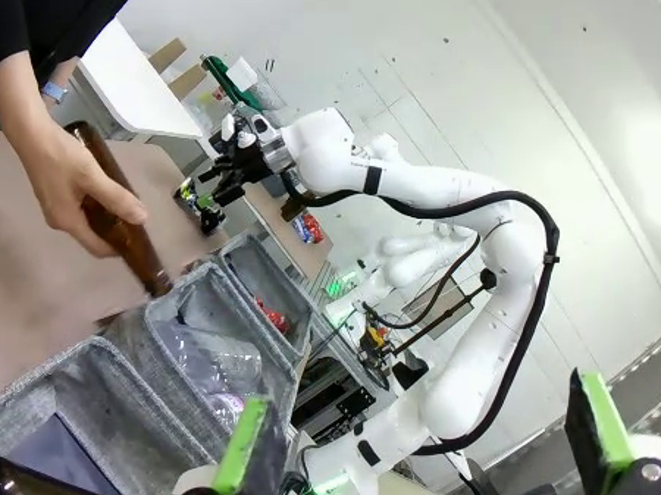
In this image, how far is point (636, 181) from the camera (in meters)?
3.04

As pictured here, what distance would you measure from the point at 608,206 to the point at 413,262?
1.98 m

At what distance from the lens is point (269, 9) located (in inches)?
118.47

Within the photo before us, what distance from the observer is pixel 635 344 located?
11.418 feet

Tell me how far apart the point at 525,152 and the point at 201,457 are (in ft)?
10.79

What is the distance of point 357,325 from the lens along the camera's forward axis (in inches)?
90.03

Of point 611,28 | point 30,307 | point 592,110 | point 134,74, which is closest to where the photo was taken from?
point 30,307

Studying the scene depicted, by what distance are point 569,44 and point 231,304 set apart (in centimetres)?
286.1

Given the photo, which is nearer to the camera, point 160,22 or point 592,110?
point 160,22

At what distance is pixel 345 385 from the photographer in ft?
7.79

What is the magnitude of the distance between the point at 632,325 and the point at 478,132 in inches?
72.12

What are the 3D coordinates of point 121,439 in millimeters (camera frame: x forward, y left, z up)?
(441, 192, -176)

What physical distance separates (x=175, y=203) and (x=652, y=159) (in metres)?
2.81

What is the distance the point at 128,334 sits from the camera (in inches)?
19.30

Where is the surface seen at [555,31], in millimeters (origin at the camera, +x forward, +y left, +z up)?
(2818, -1351, 1299)

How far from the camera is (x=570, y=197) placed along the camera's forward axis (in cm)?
334.3

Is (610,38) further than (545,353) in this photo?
No

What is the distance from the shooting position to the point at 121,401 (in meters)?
0.44

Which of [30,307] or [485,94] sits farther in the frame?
[485,94]

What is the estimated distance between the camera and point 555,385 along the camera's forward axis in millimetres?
3512

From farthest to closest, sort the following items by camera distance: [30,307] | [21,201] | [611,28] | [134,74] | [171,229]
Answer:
[611,28]
[134,74]
[171,229]
[21,201]
[30,307]

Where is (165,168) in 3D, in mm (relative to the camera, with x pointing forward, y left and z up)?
(1106, 357, 172)

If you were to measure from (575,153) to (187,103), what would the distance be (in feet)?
8.35
